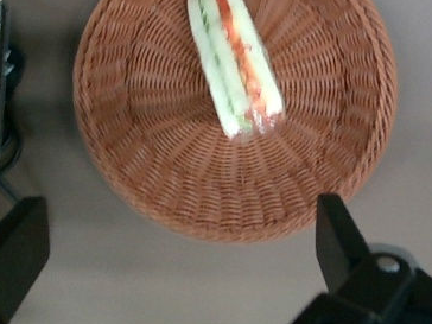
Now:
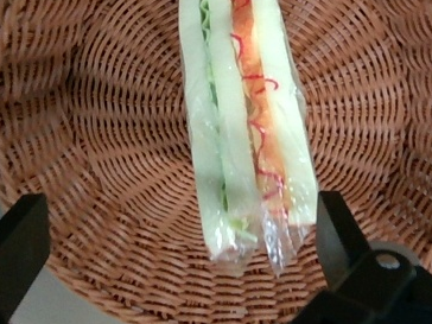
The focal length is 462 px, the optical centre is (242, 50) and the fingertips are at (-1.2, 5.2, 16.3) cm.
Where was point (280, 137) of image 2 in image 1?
[256, 71]
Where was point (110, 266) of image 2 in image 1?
[170, 201]
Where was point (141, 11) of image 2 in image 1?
[166, 28]
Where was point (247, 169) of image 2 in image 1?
[241, 91]
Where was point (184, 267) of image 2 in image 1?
[218, 199]
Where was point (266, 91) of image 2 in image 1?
[245, 52]
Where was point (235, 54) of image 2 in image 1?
[226, 37]
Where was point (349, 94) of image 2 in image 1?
[302, 59]
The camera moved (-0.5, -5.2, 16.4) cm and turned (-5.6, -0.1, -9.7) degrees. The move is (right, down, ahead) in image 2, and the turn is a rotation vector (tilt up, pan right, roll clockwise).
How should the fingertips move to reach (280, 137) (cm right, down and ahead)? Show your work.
In image 1: (256, 71)
Lens distortion: small
Without the rotation = (256, 71) rotated by (5.6, 0.1, 9.7) degrees = (257, 28)
Shift in y = 28 − 137 = -109 px
Pixels from centre = 28 − 50 = -22 px
Depth = (focal length × move down − pixels from centre × move ahead) / shift = (462 × (-5.2) − (-22) × 16.4) / (-109) = (-2402.4 − (-360.8)) / (-109) = -2041.6 / (-109) = 18.7 cm
Right of the camera = (x − centre x) × depth / focal length = (280 − 242) × 18.7 / 462 = 1.5 cm
Down from the camera = (y − centre y) × depth / focal length = (137 − 50) × 18.7 / 462 = 3.5 cm
From the fingertips = (right, down, depth) − fingertips = (1.5, 3.5, 18.7) − (-1.2, 5.2, 16.3) = (2.7, -1.7, 2.4) cm
Would the fingertips close on that exact spot? no
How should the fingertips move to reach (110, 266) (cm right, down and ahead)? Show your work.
In image 1: (170, 201)
Lens distortion: small
Without the rotation = (170, 201) rotated by (5.6, 0.1, 9.7) degrees = (153, 139)
Shift in y = 139 − 266 = -127 px
Pixels from centre = 139 − 50 = 89 px
Depth = (focal length × move down − pixels from centre × move ahead) / shift = (462 × (-5.2) − 89 × 16.4) / (-127) = (-2402.4 − 1459.6) / (-127) = -3862 / (-127) = 30.4 cm
Right of the camera ≈ -8.8 cm
Down from the camera ≈ 14.4 cm
From the fingertips = (right, down, depth) − fingertips = (-8.8, 14.4, 30.4) − (-1.2, 5.2, 16.3) = (-7.6, 9.2, 14.1) cm
Would the fingertips close on that exact spot? no
